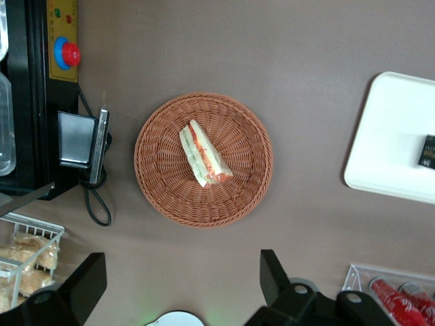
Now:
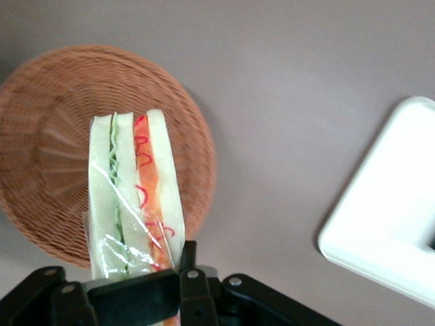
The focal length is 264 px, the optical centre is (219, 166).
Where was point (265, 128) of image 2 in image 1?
[293, 115]
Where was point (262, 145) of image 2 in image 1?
[293, 126]
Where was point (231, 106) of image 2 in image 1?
[269, 107]
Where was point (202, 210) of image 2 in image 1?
[269, 173]
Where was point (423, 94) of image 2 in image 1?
[389, 69]
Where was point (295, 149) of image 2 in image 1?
[315, 124]
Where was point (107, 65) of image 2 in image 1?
[196, 102]
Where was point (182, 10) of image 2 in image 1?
[227, 58]
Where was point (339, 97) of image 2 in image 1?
[335, 84]
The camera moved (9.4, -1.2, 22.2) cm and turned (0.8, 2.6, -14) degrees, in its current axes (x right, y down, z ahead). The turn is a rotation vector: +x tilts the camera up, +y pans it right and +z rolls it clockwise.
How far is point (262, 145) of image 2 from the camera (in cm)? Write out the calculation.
Match in image 1: (293, 126)
Lens distortion: small
Corrected for the turn = (293, 126) rotated by (-0.8, -2.6, 14) degrees = (287, 148)
Shift in x = 287 − 262 = 25 px
Pixels from centre = 287 − 219 = 68 px
Depth = (focal length × move right − pixels from centre × move ahead) ÷ shift = (264 × 9.4 − 68 × 22.2) ÷ 25 = (2481.6 − 1509.6) ÷ 25 = 972 ÷ 25 = 38.9 cm
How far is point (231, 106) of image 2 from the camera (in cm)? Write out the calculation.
Match in image 1: (269, 107)
Lens distortion: small
Corrected for the turn = (269, 107) rotated by (-0.8, -2.6, 14) degrees = (269, 124)
Shift in x = 269 − 231 = 38 px
Pixels from centre = 269 − 219 = 50 px
Depth = (focal length × move right − pixels from centre × move ahead) ÷ shift = (264 × 9.4 − 50 × 22.2) ÷ 38 = (2481.6 − 1110) ÷ 38 = 1371.6 ÷ 38 = 36.1 cm
